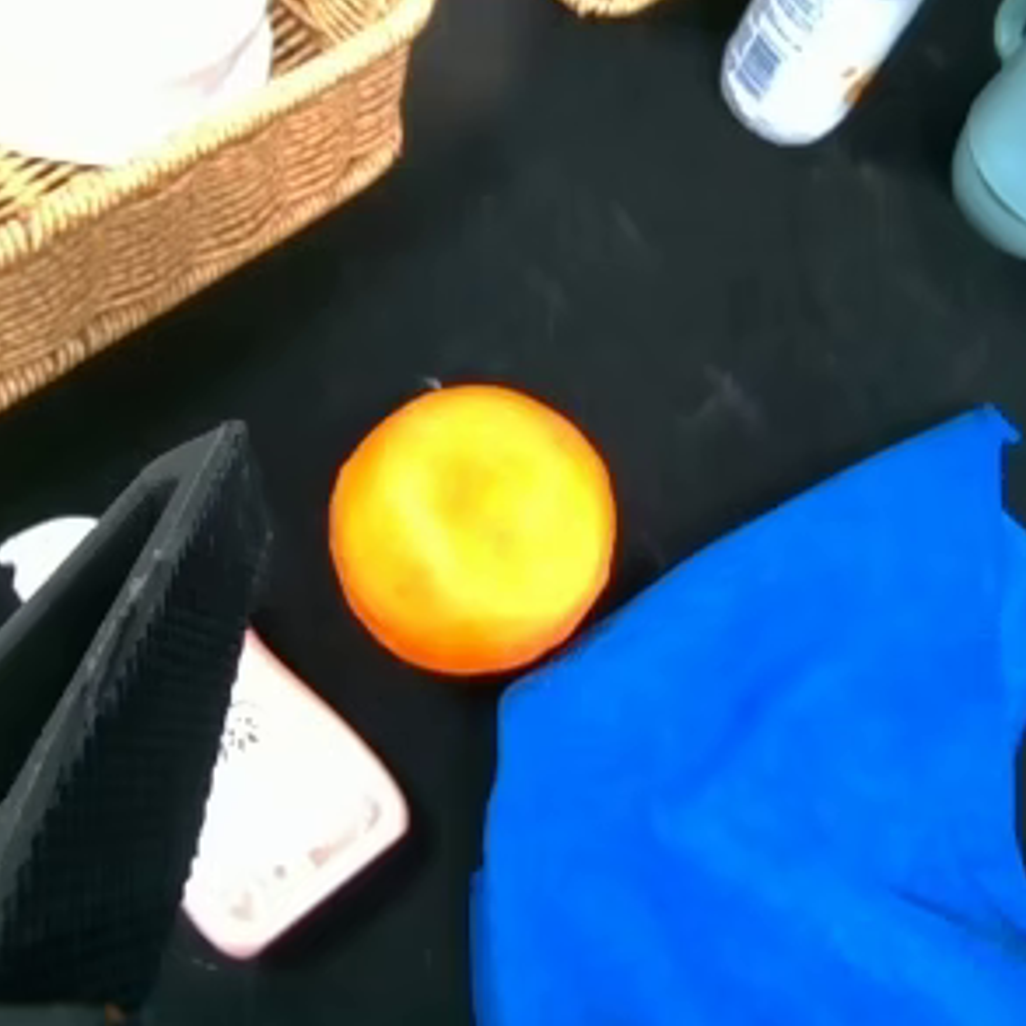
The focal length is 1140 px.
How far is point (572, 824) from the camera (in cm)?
27.1
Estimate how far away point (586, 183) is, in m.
0.387
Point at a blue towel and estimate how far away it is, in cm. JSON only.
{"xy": [761, 922], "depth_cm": 27.5}
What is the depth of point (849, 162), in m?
0.426
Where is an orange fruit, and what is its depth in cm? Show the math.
Location: (474, 505)
Endpoints: (372, 632), (575, 429)
Size in the image = √((575 - 372)² + (632 - 429)²) = 287 px
Real size ≈ 7.2 cm
Distance = focal length × real size / size in the image = 1140 × 7.2 / 287 = 28.6 cm
